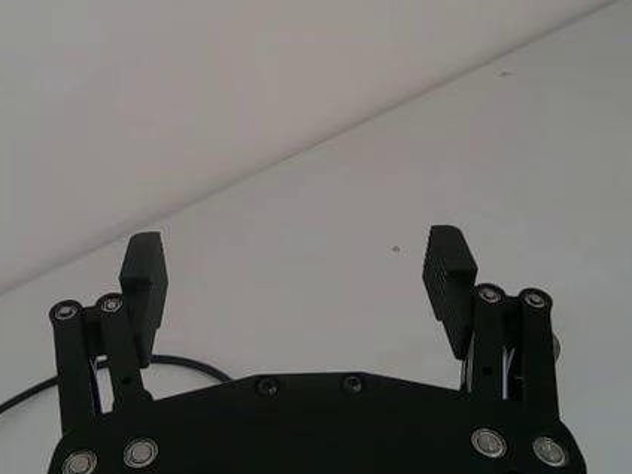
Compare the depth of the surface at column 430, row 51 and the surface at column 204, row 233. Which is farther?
surface at column 430, row 51

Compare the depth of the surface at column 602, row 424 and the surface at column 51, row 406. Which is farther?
surface at column 51, row 406

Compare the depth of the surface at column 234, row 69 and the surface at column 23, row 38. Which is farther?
surface at column 234, row 69

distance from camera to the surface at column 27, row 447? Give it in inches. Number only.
13.2

